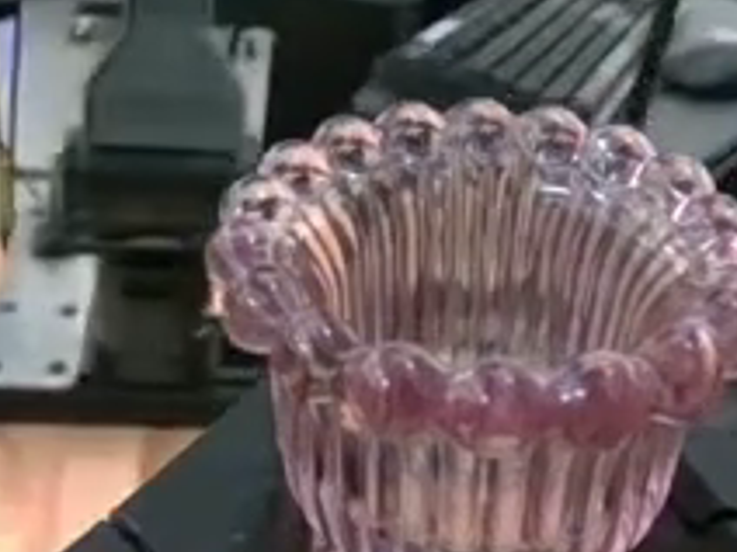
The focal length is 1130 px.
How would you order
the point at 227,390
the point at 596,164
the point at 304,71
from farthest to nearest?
the point at 304,71 > the point at 227,390 > the point at 596,164

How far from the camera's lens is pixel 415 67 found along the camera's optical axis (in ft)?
2.539

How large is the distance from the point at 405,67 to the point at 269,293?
71.6 centimetres

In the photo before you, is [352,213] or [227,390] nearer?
[352,213]

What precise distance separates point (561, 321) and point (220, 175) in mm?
391

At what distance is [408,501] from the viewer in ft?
0.256

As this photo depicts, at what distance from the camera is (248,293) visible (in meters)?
0.081

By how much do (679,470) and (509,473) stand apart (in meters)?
0.018

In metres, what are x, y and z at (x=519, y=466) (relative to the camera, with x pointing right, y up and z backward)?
(0.010, -0.012, -0.073)

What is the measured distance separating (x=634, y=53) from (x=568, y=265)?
83.1 centimetres

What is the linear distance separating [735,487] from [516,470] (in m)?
0.019

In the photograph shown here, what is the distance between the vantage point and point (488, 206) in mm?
94

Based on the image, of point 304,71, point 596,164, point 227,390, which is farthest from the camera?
point 304,71

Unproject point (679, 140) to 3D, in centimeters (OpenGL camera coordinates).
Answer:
(21.4, 9.4, -77.6)

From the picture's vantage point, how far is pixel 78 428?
0.524m

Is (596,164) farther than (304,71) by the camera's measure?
No

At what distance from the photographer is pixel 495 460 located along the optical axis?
0.073 metres

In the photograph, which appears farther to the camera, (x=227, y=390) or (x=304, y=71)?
(x=304, y=71)

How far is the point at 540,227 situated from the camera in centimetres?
9.3

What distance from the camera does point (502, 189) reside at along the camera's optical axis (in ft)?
0.307

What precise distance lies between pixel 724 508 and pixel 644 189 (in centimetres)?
2.5

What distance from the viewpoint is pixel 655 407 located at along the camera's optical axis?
0.073m

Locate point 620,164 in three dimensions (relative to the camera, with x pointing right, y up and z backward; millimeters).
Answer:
(20, 9, -90)
